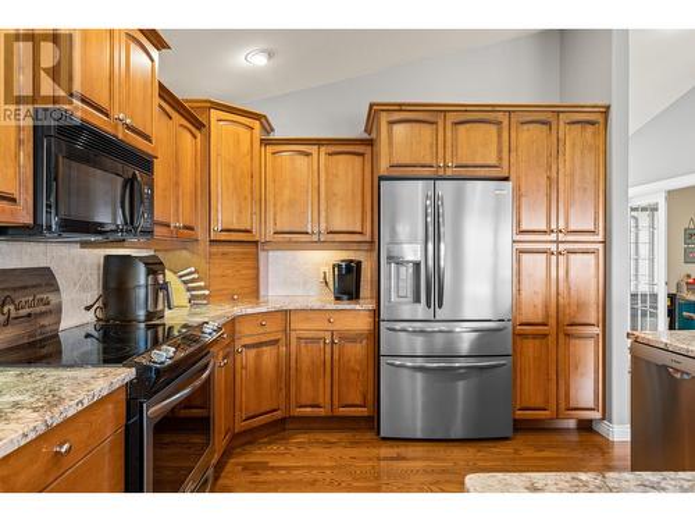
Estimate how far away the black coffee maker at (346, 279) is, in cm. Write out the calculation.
Endpoints: (346, 259), (347, 301)
True span ≈ 31.8 cm
Apparent span = √((347 - 346)² + (301 - 259)²) = 42 px
Focal length ≈ 510 px
Depth = focal length × true span / apparent span = 510 × 31.8 / 42 = 386.1 cm
